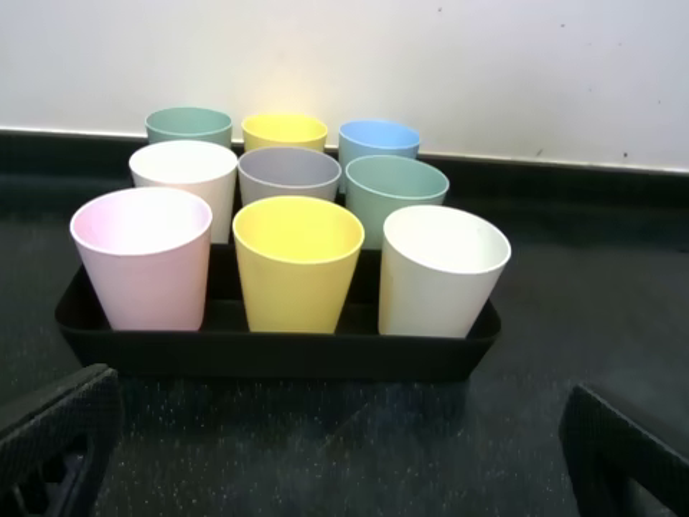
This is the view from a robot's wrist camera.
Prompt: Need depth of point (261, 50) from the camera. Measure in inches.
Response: Close to 16.6in.

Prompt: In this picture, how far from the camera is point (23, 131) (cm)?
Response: I'd estimate 42.3cm.

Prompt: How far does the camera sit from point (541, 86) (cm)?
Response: Somewhere near 47.7cm.

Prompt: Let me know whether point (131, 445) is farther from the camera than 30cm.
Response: No

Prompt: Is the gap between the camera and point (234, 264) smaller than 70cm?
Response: Yes

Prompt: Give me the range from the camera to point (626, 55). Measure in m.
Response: I'd estimate 0.471m.

